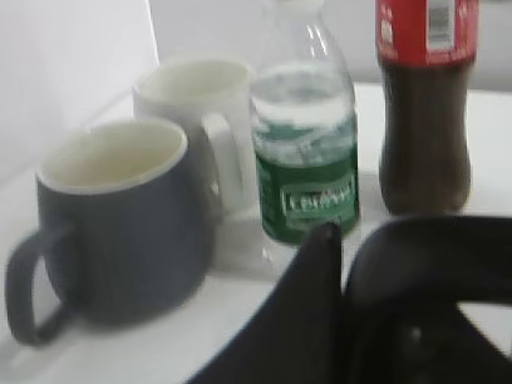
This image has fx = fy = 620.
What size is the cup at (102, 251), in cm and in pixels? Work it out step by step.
Physical size ≈ 10.9 cm
Edges: (75, 135), (119, 323)
Size in pixels = √((119 - 75)² + (323 - 135)²) = 193 px
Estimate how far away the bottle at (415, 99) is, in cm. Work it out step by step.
Physical size ≈ 5.0 cm
Edges: (385, 99), (466, 99)
Size in pixels = 466 - 385 = 81 px
Depth = focal length · physical size / size in pixels = 620 · 5.0 / 81 = 38.3 cm
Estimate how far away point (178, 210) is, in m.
0.330
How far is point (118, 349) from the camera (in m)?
0.322
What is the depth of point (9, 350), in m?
0.323
